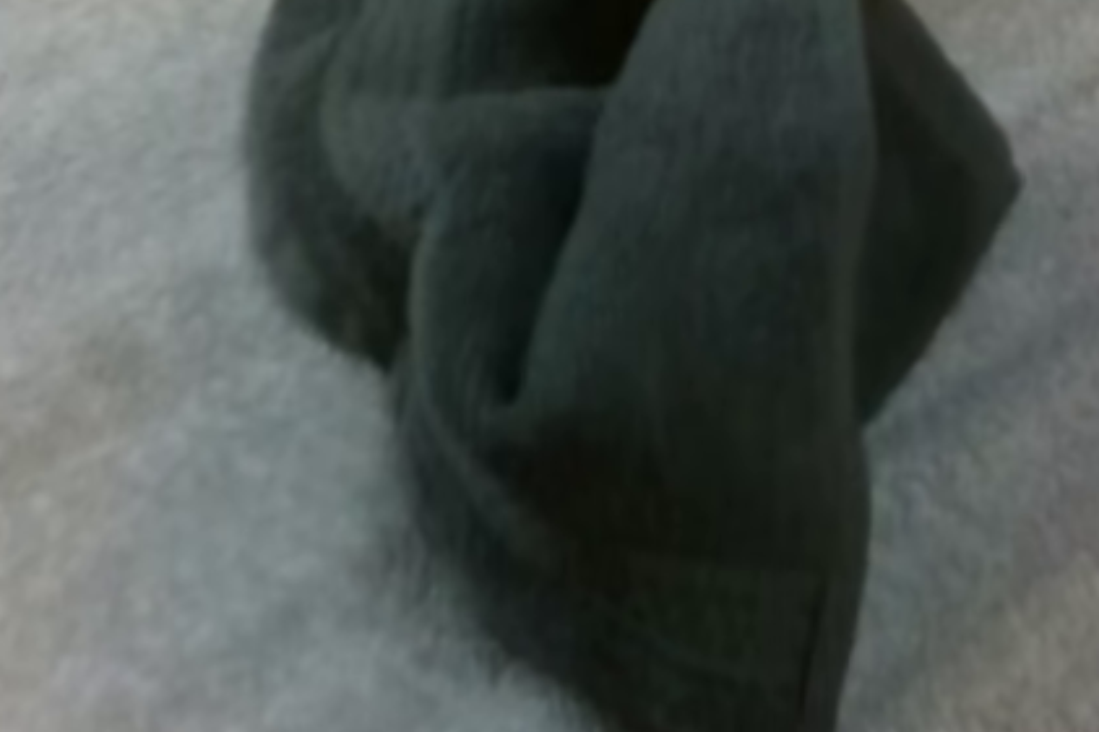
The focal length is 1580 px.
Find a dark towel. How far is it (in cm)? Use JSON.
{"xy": [628, 168], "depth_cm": 27.6}
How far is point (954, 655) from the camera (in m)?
0.338
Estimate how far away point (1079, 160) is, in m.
0.404
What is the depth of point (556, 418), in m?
0.273
